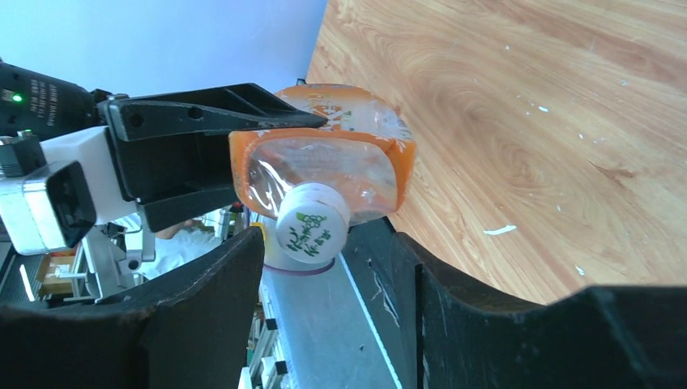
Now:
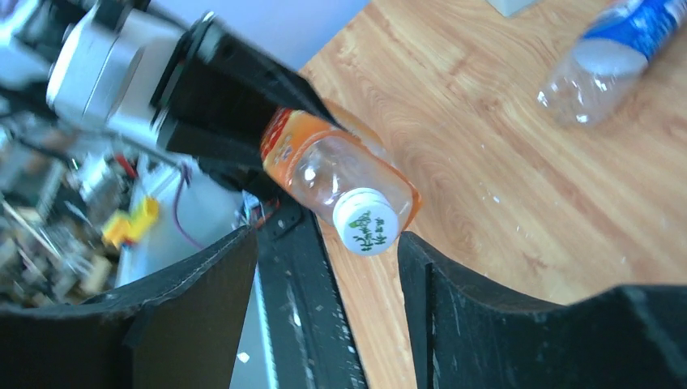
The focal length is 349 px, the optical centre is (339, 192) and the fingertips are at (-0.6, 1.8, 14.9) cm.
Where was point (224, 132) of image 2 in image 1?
[201, 183]
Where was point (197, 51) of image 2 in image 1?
[116, 134]
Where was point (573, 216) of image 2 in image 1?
[653, 92]
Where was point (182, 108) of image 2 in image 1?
[146, 188]
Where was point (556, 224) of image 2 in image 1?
[631, 111]
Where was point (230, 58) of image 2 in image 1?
[145, 123]
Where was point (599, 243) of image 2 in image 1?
out of view
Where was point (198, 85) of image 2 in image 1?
[145, 159]
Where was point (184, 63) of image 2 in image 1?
[117, 150]
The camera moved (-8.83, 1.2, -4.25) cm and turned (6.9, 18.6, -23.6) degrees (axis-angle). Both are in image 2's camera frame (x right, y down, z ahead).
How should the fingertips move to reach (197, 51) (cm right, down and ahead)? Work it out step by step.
Match in image 1: (116, 134)
Lens distortion: small
Corrected for the turn = (116, 134) rotated by (-6.9, -18.6, 23.6) degrees = (-26, 31)
Parallax in x = -26 − 197 = -223 px
Pixels from centre = -26 − 339 = -365 px
Depth = (focal length × move right − pixels from centre × move ahead) / parallax = (349 × (-8.83) − (-365) × (-4.25)) / (-223) = (-3081.67 − 1551.25) / (-223) = -4632.92 / (-223) = 20.8 cm
Right of the camera ≈ -8.6 cm
Down from the camera ≈ -8.5 cm
From the fingertips = (right, down, depth) − fingertips = (-8.6, -8.5, 20.8) − (-0.6, 1.8, 14.9) = (-8.0, -10.3, 5.9) cm
Between the fingers? no
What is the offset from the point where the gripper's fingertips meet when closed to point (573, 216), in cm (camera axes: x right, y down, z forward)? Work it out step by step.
Match in image 1: (653, 92)
Lens distortion: small
Corrected for the turn = (653, 92) rotated by (-6.9, -18.6, 23.6) degrees = (493, 236)
Parallax in x = 493 − 573 = -80 px
Pixels from centre = 493 − 339 = 154 px
Depth = (focal length × move right − pixels from centre × move ahead) / parallax = (349 × (-8.83) − 154 × (-4.25)) / (-80) = (-3081.67 − (-654.5)) / (-80) = -2427.17 / (-80) = 30.3 cm
Right of the camera ≈ 20.5 cm
Down from the camera ≈ 2.1 cm
From the fingertips = (right, down, depth) − fingertips = (20.5, 2.1, 30.3) − (-0.6, 1.8, 14.9) = (21.1, 0.3, 15.4) cm
Between the fingers? no
